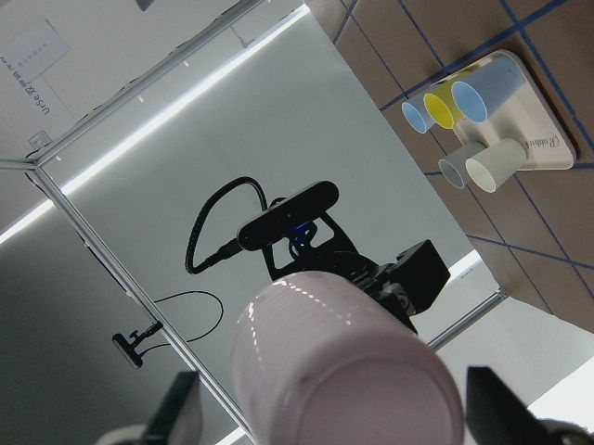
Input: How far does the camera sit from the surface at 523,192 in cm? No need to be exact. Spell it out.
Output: eighty-eight centimetres
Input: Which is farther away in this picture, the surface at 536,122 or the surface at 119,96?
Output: the surface at 119,96
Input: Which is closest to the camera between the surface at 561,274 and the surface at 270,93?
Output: the surface at 561,274
